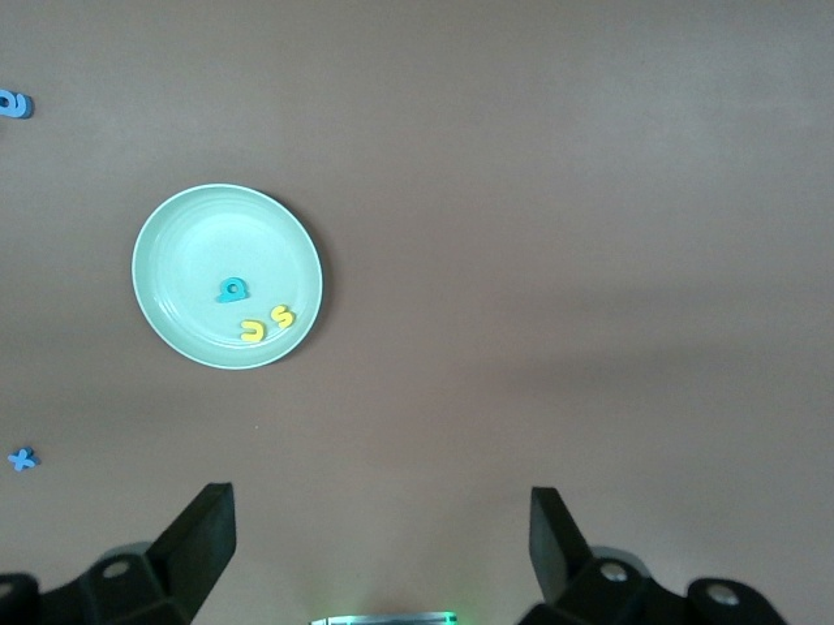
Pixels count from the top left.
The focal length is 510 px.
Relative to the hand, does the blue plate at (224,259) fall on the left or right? left
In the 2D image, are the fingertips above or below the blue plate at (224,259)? below
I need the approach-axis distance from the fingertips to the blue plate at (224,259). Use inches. 15.5
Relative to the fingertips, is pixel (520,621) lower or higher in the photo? lower
